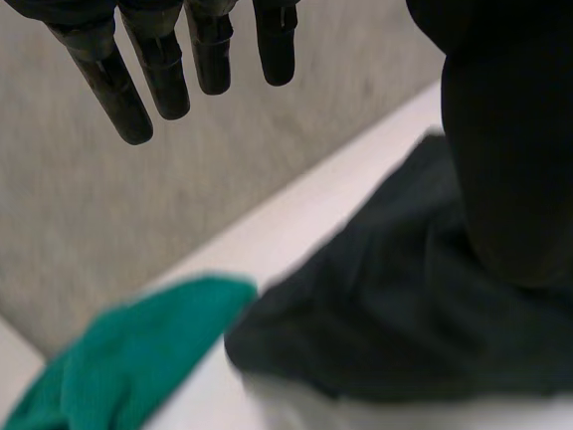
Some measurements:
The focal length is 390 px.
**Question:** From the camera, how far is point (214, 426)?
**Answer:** ~0.296 m

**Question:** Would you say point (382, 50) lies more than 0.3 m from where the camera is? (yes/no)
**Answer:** yes

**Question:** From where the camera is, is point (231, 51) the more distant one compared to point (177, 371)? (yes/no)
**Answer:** yes

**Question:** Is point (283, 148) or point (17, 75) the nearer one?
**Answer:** point (17, 75)

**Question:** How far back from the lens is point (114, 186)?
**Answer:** ~0.673 m

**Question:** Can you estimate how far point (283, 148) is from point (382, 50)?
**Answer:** ~0.282 m

